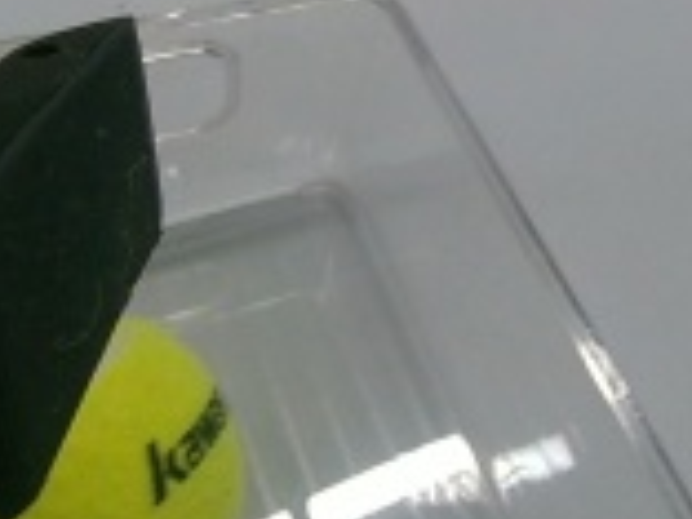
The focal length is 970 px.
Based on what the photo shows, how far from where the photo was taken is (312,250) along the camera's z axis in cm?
26.3

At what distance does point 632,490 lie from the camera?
178mm

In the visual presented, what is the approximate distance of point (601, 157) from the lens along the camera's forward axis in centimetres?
29.0

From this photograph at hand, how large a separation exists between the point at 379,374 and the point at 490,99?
0.338 ft

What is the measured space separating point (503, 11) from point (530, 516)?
0.569ft

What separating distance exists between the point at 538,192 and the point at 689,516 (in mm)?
137

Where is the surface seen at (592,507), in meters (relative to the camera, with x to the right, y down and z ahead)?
(0.059, 0.059, 0.231)

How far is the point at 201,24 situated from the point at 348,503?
11.2 centimetres

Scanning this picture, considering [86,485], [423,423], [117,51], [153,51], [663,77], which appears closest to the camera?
[117,51]

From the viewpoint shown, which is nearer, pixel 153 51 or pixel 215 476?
pixel 215 476

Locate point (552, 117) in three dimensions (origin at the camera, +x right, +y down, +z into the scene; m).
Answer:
(0.066, -0.045, 0.297)

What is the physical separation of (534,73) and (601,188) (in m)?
0.05

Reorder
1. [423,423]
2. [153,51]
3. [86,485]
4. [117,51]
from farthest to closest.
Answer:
[423,423]
[153,51]
[86,485]
[117,51]

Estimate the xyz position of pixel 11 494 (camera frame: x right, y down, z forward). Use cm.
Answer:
(-2.6, 1.8, 8.3)

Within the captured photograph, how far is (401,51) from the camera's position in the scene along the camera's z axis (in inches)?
8.39

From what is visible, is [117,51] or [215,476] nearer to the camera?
[117,51]

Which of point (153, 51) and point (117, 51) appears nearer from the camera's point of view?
point (117, 51)

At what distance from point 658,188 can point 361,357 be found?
0.11m

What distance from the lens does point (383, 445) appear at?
235 millimetres

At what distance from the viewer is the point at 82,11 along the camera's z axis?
30.5 centimetres

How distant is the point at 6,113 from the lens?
0.08 m

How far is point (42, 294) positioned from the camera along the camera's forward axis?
84mm

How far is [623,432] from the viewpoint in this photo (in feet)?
0.55
